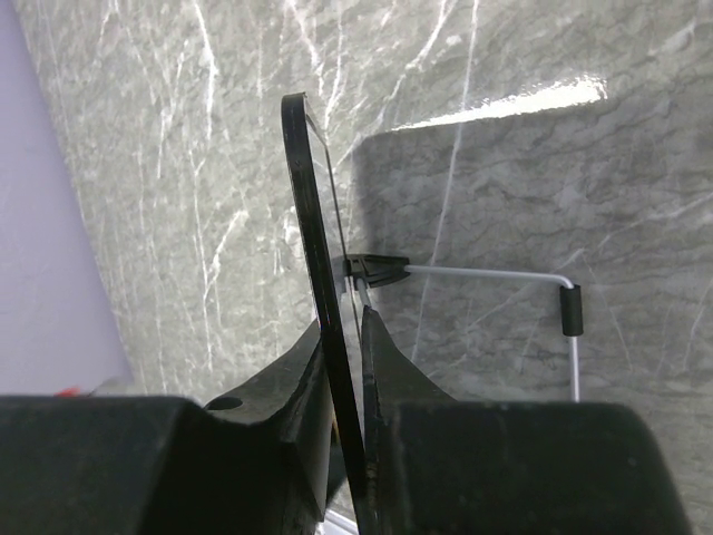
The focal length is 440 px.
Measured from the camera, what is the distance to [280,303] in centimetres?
41.7

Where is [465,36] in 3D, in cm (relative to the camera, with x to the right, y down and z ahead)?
(5.4, -12.5, 23.7)

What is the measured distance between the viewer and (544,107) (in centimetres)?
22.1

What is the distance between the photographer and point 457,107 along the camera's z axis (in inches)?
9.90

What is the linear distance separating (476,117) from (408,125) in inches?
1.82

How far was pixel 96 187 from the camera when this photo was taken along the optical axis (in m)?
0.64

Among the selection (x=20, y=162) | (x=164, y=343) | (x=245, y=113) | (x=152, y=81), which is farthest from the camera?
(x=20, y=162)

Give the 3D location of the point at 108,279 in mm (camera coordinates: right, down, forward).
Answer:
(-422, 23, 714)

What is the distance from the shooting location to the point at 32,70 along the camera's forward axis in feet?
2.25

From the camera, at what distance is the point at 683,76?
18.3cm

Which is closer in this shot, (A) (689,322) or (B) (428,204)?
(A) (689,322)

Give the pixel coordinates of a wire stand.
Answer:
[490, 271]

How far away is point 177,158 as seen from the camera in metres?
0.47

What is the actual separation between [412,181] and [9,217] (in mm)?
698

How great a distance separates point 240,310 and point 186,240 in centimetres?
11.1

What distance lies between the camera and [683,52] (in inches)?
7.14

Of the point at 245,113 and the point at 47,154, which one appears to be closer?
the point at 245,113

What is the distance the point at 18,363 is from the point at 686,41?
87.8cm
